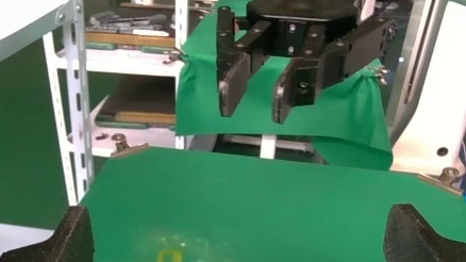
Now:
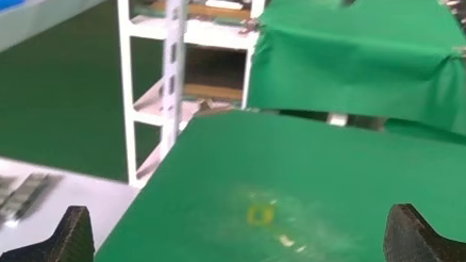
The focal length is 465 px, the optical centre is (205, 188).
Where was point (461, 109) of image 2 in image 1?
[378, 124]
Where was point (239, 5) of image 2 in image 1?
[166, 33]
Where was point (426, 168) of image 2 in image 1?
[331, 196]
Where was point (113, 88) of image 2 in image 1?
[51, 116]
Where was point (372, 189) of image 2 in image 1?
[280, 221]
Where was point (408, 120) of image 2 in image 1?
[332, 137]
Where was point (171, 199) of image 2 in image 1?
hidden
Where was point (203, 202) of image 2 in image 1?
[113, 251]
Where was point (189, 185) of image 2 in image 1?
[100, 234]
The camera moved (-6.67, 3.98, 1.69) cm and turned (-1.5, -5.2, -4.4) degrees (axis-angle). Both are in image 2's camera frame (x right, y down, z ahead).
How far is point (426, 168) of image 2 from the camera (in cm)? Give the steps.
Match in image 1: (331, 196)
Lens distortion: small
With the camera's turn undone = (331, 196) rotated by (1.5, 5.2, 4.4) degrees = (377, 195)
Parallax in x = 377 - 426 = -49 px
Pixels from centre = 377 - 205 = 172 px
Depth = (focal length · move right - pixels from centre · move ahead) / parallax = (465 · (-6.67) - 172 · 1.69) / (-49) = (-3101.55 - 290.68) / (-49) = -3392.23 / (-49) = 69.2 cm
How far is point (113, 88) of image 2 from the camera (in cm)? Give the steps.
Match in image 1: (51, 116)
Lens distortion: small
With the camera's turn undone = (51, 116) rotated by (1.5, 5.2, 4.4) degrees = (102, 96)
Parallax in x = 102 - 113 = -11 px
Pixels from centre = 102 - 205 = -103 px
Depth = (focal length · move right - pixels from centre · move ahead) / parallax = (465 · (-6.67) - (-103) · 1.69) / (-11) = (-3101.55 - (-174.07)) / (-11) = -2927.48 / (-11) = 266.1 cm
